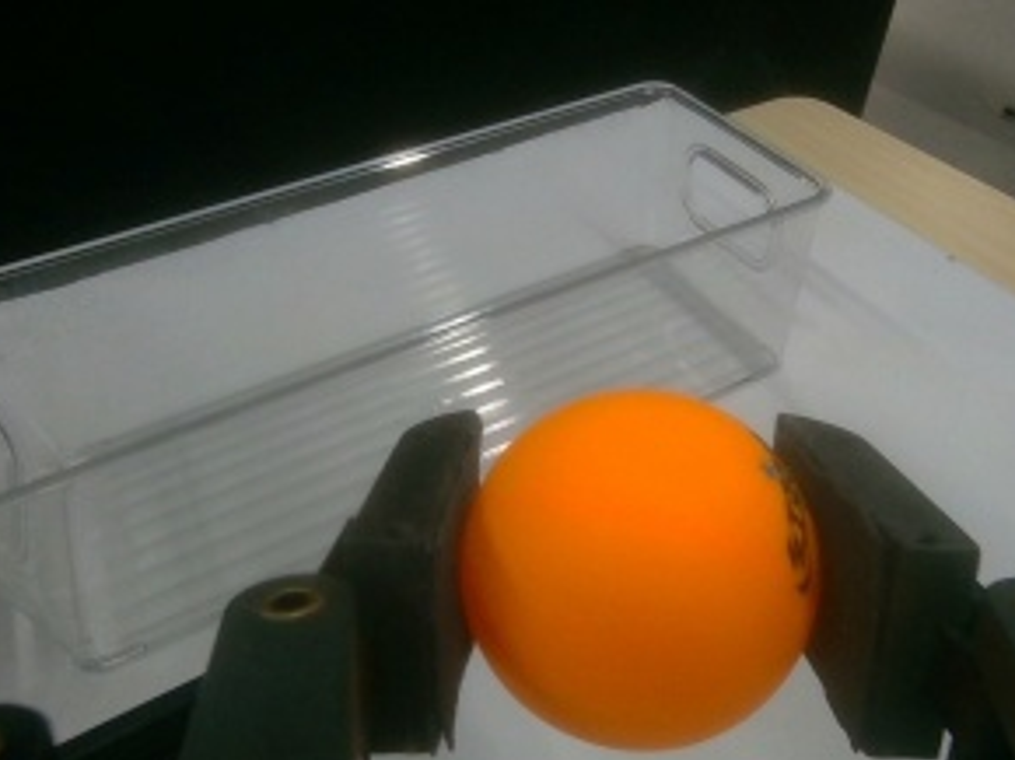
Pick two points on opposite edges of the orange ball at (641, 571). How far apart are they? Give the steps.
True span ≈ 3.3 cm
Edge pixels: (514, 444), (764, 694)
Apparent span = √((764 - 514)² + (694 - 444)²) = 354 px
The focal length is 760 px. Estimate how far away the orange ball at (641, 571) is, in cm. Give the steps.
Depth = focal length · true span / apparent span = 760 · 3.3 / 354 = 7.1 cm
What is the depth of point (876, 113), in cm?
188.1
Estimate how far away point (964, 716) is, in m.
0.066
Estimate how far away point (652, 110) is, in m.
0.290
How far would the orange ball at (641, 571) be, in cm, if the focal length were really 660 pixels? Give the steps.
Depth = focal length · true span / apparent span = 660 · 3.3 / 354 = 6.2 cm
